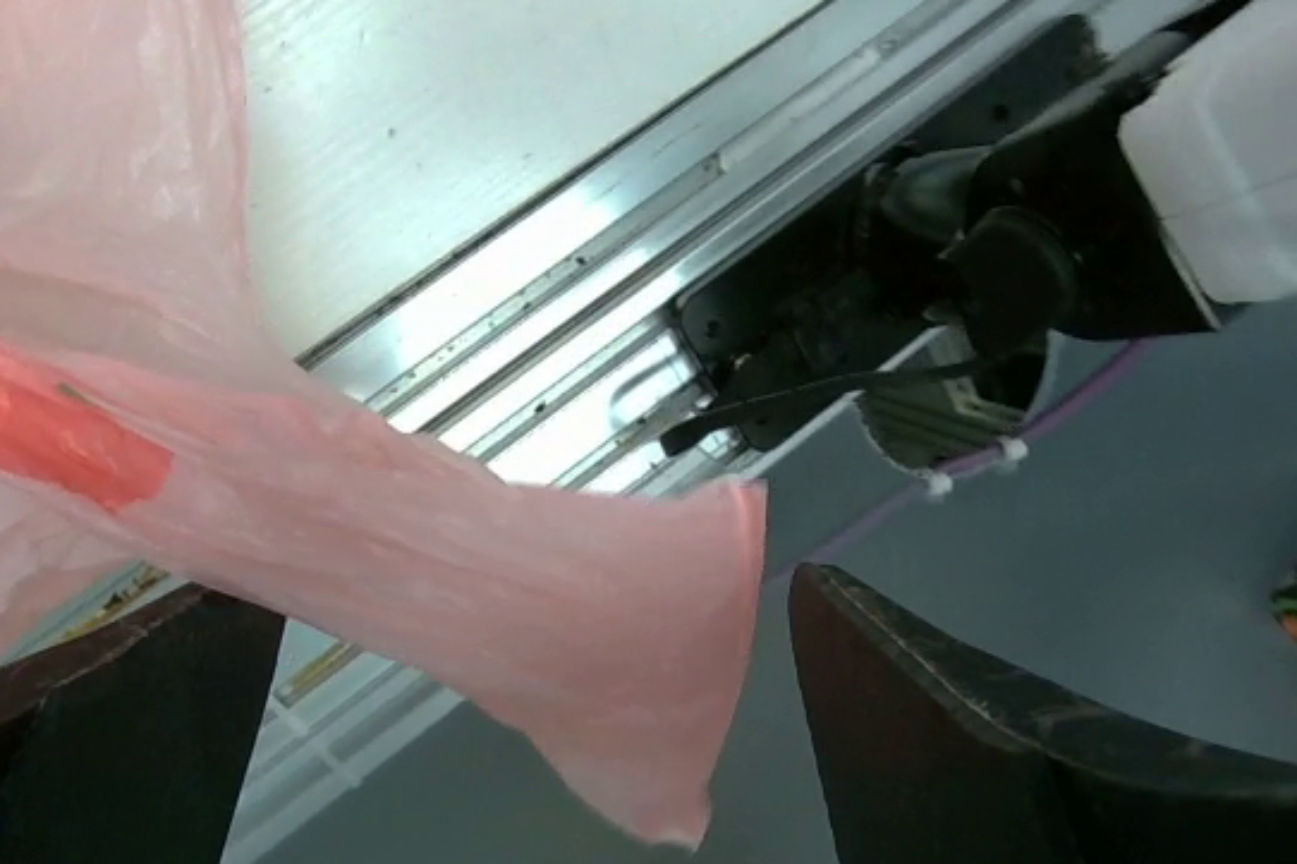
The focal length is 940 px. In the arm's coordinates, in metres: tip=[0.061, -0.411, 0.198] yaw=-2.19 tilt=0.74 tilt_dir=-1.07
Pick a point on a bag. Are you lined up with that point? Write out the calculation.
Bag: at (5, 27)
Going straight down, the gripper lands at: (356, 412)
Gap right in the picture ~ -0.091 m
Gap up in the picture ~ 0.113 m
Picture right, in the arm's axes = (cos(yaw), sin(yaw)) = (cos(-2.19), sin(-2.19)) = (-0.580, -0.814)
Picture up, in the arm's axes = (-sin(yaw), cos(yaw)) = (0.814, -0.580)
Move = gap right * picture right + gap up * picture up = -0.091 * (-0.580, -0.814) + 0.113 * (0.814, -0.580) = (0.145, 0.009) m
Goal = tip + move = (0.061, -0.411) + (0.145, 0.009) = (0.206, -0.402) m
Length of the move = sqrt(0.145**2 + 0.009**2) = 0.145 m
Lined up (within 0.02 m)? 0.145 >= 0.02, so no
